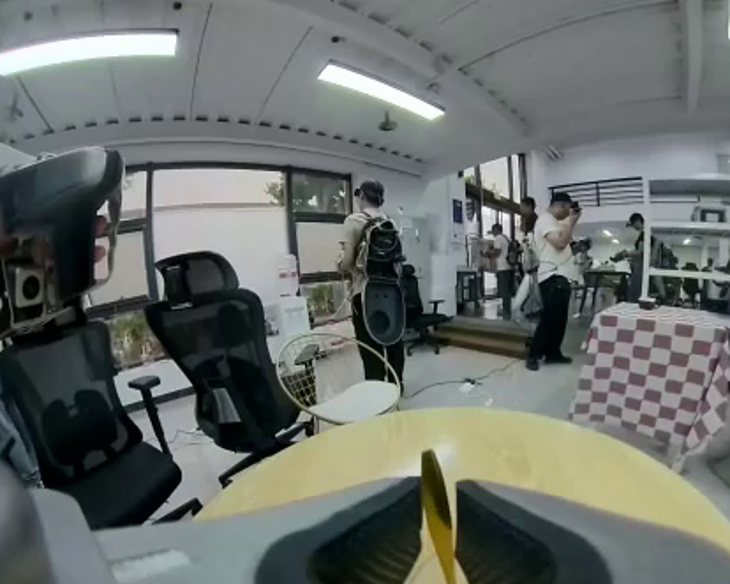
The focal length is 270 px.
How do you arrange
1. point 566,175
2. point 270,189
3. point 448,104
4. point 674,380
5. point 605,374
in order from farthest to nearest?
point 566,175 > point 270,189 > point 448,104 > point 605,374 > point 674,380

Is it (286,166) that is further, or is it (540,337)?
(286,166)

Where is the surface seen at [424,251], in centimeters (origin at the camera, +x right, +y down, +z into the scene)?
(96.9, -70.1, 447.0)

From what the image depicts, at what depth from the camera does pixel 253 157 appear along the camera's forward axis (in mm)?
3573

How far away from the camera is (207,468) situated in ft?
5.129

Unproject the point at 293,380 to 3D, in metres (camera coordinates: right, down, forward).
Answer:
(-0.361, 0.416, 1.277)

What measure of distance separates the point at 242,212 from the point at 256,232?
0.326 m

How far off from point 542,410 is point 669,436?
96.9cm

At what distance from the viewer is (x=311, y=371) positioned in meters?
1.363

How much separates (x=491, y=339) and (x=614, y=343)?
239.6cm

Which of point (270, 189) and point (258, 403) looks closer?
point (258, 403)

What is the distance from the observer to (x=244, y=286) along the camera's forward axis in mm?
3749

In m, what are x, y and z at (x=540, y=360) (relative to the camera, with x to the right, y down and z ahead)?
(1.894, 0.704, 2.418)

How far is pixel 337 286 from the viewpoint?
14.446 feet

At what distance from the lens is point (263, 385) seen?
1.093 meters

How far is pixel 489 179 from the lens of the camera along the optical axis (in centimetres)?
542.0

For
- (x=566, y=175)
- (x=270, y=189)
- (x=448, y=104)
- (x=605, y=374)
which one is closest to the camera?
(x=605, y=374)

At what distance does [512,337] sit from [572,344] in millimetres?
836

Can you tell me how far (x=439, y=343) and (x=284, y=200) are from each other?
3124 millimetres

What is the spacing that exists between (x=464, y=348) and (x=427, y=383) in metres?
1.258

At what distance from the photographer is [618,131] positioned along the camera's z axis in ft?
6.993

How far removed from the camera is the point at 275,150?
3.687 metres

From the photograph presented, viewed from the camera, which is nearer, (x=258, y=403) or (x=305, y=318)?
(x=258, y=403)
